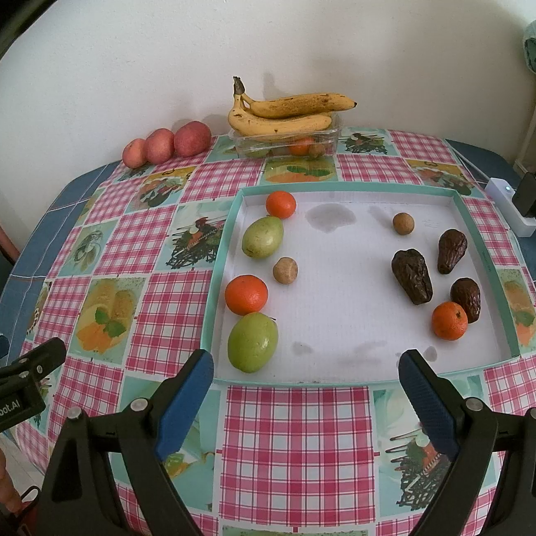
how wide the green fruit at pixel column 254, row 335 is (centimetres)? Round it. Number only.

4

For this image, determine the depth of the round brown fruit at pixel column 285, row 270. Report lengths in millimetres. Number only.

241

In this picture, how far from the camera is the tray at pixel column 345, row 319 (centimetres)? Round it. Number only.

23

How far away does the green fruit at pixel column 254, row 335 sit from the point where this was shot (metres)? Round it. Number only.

0.19

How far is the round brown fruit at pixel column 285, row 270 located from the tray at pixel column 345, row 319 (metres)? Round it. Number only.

0.07

